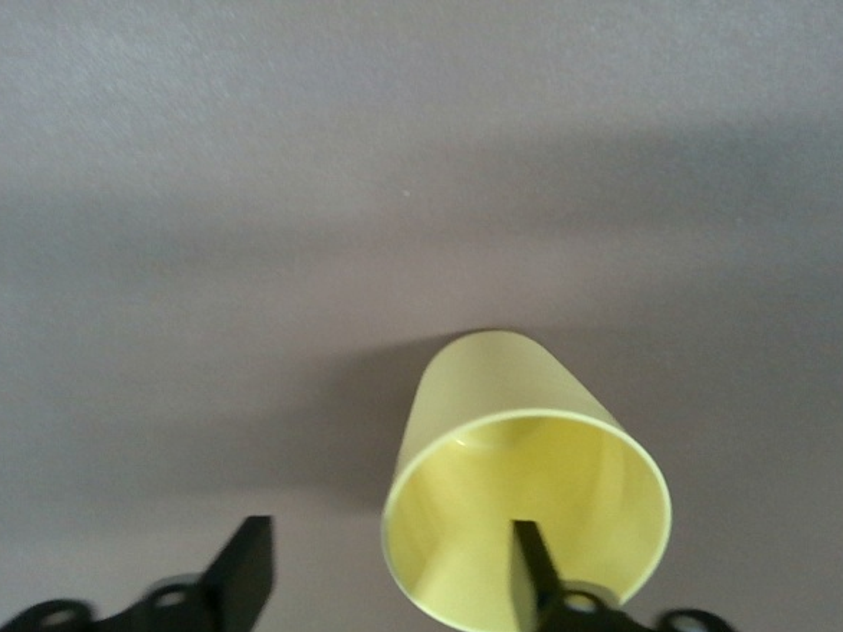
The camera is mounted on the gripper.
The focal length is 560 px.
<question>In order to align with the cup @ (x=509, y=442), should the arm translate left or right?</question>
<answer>That's right.</answer>
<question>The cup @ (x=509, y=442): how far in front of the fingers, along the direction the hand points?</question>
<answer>Around 6.2 centimeters forward.</answer>
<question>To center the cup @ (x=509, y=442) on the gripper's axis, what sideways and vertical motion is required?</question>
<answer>Move the gripper 4.4 centimeters right and 2.0 centimeters up.</answer>
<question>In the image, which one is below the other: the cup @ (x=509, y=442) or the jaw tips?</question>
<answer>In the image, the jaw tips are below the cup @ (x=509, y=442).</answer>
